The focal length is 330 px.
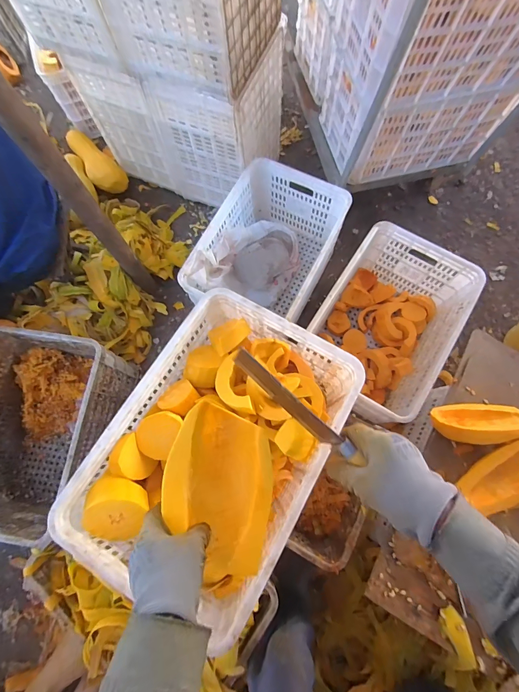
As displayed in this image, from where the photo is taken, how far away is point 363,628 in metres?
0.955

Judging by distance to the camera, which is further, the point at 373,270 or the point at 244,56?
the point at 373,270

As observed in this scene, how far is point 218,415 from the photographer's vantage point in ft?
1.608

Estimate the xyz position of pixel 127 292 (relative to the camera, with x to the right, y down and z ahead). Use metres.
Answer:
(-0.454, -0.184, 1.125)

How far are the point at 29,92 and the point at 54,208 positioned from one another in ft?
4.221

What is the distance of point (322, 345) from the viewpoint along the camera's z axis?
0.641 meters

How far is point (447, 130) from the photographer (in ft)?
3.384

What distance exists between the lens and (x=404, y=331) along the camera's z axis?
1.125m

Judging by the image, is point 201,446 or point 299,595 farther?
point 299,595

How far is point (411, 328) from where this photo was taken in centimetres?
111.3

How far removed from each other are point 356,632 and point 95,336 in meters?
1.242

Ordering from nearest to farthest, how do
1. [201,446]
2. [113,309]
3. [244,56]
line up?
[201,446], [244,56], [113,309]

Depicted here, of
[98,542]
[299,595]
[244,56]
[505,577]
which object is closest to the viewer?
[505,577]

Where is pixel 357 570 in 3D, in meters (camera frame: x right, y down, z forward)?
(0.296, 0.675, 0.986)

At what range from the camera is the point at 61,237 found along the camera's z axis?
101.9 cm

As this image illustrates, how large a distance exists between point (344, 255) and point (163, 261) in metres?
0.733

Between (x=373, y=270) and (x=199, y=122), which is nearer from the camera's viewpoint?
(x=199, y=122)

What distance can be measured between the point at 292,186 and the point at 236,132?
262 mm

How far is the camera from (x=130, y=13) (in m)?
0.759

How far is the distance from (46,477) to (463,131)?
5.911ft

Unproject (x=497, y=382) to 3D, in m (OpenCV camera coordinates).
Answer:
(0.621, 0.097, 0.855)

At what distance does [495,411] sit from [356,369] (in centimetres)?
45.9

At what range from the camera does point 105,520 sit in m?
0.582
